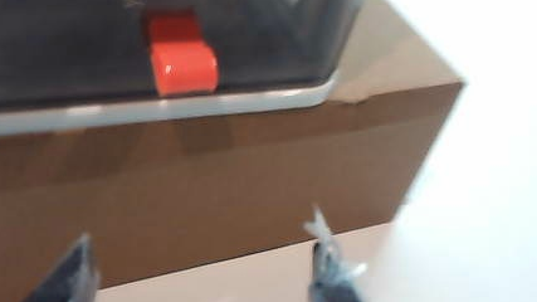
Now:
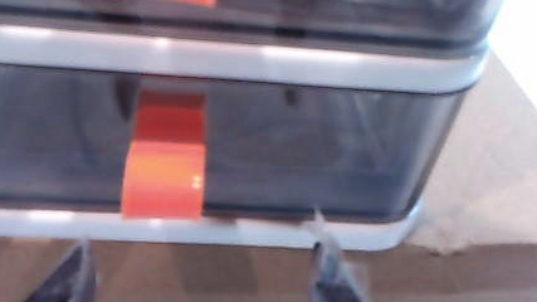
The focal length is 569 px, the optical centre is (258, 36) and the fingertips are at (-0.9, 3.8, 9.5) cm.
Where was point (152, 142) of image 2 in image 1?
[169, 44]
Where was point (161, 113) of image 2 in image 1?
[168, 23]
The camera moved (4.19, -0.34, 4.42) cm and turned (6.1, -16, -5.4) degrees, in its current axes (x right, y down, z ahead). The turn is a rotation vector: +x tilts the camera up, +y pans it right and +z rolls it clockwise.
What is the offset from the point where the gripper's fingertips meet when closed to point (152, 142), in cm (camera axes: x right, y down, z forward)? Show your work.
Match in image 1: (169, 44)
Lens distortion: small
With the camera's turn undone = (169, 44) rotated by (-6.1, 16, 5.4) degrees = (326, 104)
Shift in x = 326 − 152 = 174 px
Pixels from centre = 326 − 258 = 68 px
Depth = (focal length × move right − pixels from centre × move ahead) / shift = (569 × 4.19 − 68 × 4.42) / 174 = (2384.11 − 300.56) / 174 = 2083.55 / 174 = 12.0 cm
Right of the camera = (x − centre x) × depth / focal length = (152 − 258) × 12.0 / 569 = -2.2 cm
Down from the camera = (y − centre y) × depth / focal length = (142 − 36) × 12.0 / 569 = 2.2 cm
Offset = (right, down, depth) − fingertips = (-2.2, 2.2, 12.0) − (-0.9, 3.8, 9.5) = (-1.3, -1.6, 2.5) cm
Would closing now pinch that exact spot? no
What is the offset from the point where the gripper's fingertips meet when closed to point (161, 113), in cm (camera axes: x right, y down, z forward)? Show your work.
Match in image 1: (168, 23)
Lens distortion: small
With the camera's turn undone = (168, 23) rotated by (-6.1, 16, 5.4) degrees = (327, 83)
Shift in x = 327 − 161 = 166 px
Pixels from centre = 327 − 258 = 69 px
Depth = (focal length × move right − pixels from centre × move ahead) / shift = (569 × 4.19 − 69 × 4.42) / 166 = (2384.11 − 304.98) / 166 = 2079.13 / 166 = 12.5 cm
Right of the camera = (x − centre x) × depth / focal length = (161 − 258) × 12.5 / 569 = -2.1 cm
Down from the camera = (y − centre y) × depth / focal length = (113 − 36) × 12.5 / 569 = 1.7 cm
Offset = (right, down, depth) − fingertips = (-2.1, 1.7, 12.5) − (-0.9, 3.8, 9.5) = (-1.2, -2.1, 3.0) cm
Would closing now pinch that exact spot? no
